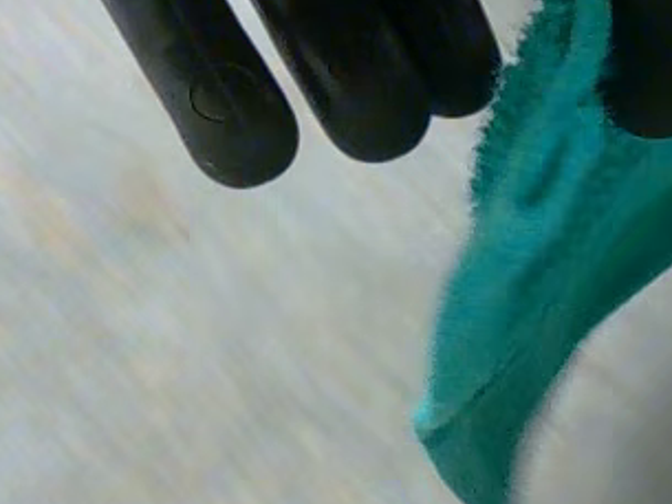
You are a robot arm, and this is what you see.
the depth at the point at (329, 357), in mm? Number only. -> 544
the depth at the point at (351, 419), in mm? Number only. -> 538
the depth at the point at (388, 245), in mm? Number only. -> 550
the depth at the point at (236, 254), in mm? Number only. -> 558
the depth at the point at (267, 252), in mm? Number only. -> 556
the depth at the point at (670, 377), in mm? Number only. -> 524
